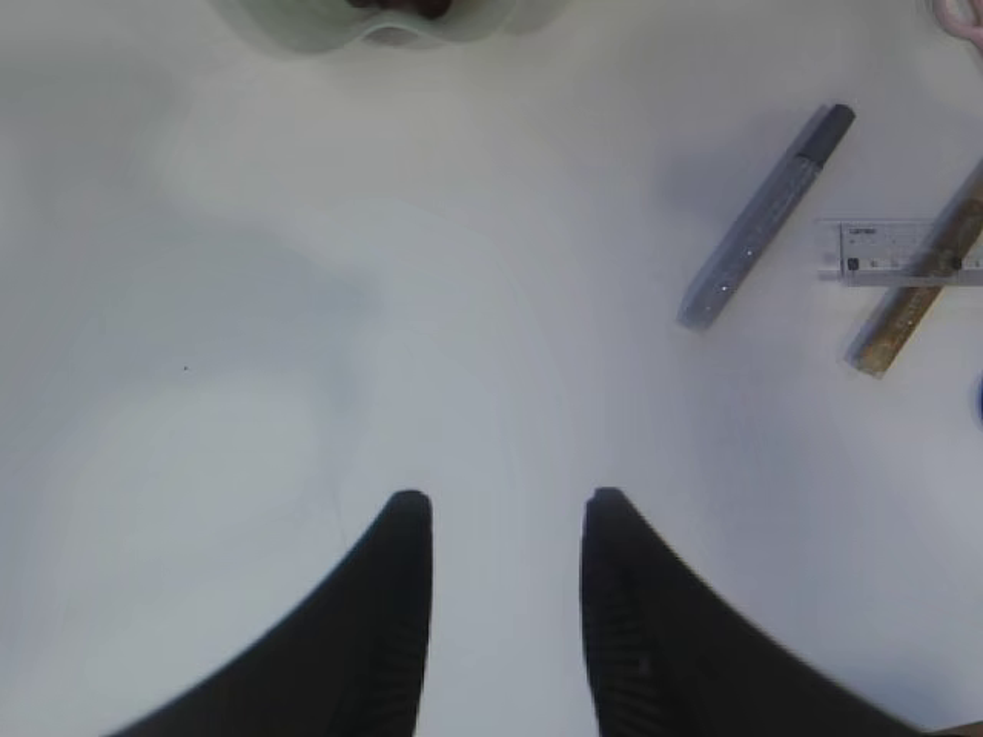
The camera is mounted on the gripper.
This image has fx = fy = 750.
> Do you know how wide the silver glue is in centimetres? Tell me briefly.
Just about 1.9 cm.
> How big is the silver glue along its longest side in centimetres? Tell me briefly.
I'd say 12.9 cm.
